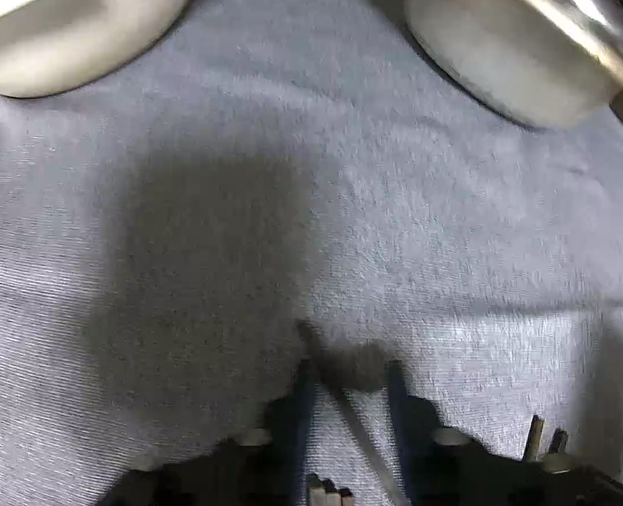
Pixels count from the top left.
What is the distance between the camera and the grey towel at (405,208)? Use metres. ~0.164 m
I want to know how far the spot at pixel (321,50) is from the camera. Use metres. ~0.194 m
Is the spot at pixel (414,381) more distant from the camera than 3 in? yes
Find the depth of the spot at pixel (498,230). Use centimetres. ~17.4 cm
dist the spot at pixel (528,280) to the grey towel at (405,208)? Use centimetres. ~8.2 cm
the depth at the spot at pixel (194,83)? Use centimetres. ~16.6 cm
